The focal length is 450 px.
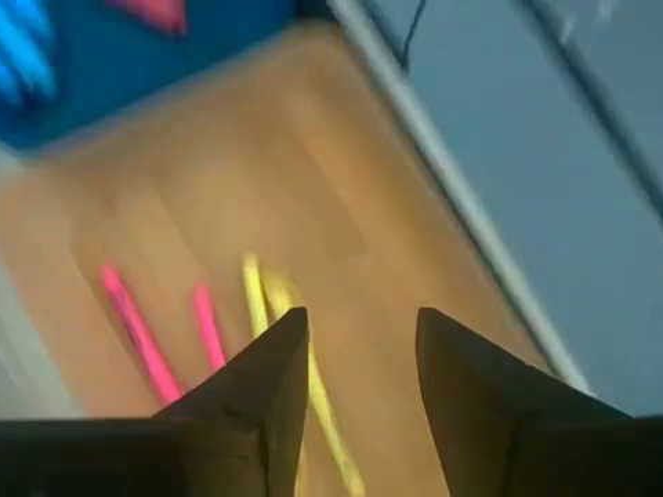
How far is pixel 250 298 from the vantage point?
0.261 metres

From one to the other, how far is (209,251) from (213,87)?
0.099 meters

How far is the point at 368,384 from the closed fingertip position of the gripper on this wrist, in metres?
0.169

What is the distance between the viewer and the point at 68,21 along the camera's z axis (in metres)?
0.266

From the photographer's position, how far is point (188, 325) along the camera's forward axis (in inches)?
10.01

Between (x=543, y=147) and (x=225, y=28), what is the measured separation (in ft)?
0.791

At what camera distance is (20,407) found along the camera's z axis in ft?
0.767

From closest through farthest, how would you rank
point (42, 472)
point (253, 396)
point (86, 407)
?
point (42, 472) < point (253, 396) < point (86, 407)

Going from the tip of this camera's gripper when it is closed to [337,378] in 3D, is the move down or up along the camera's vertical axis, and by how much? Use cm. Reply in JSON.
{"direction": "down", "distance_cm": 5.8}

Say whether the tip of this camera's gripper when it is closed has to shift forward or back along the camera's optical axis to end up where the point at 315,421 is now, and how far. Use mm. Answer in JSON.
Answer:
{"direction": "forward", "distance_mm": 149}

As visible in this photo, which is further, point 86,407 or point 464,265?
point 464,265

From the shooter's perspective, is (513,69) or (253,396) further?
(513,69)

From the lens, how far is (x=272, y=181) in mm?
274

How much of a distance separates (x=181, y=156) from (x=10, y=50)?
10.2cm

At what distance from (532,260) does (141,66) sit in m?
0.290

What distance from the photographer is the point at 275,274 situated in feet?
0.874

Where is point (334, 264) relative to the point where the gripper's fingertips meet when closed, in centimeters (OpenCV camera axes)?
(-0.6, -0.9, 16.4)

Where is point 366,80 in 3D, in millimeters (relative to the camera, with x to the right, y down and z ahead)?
(23, -108, 288)

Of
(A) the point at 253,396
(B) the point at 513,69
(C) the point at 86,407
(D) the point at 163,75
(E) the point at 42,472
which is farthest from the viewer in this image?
(B) the point at 513,69

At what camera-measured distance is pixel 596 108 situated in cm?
36.3

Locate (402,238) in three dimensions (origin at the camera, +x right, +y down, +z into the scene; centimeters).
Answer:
(4.4, -0.6, 28.1)

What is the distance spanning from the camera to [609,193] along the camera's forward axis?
349mm

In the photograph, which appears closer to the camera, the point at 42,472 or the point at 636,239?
the point at 42,472

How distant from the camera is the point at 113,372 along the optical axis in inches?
9.63

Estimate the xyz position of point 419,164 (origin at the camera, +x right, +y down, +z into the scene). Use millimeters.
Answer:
(55, -53, 284)

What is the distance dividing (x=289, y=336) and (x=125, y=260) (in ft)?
0.659

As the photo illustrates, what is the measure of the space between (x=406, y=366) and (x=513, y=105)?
0.209 meters
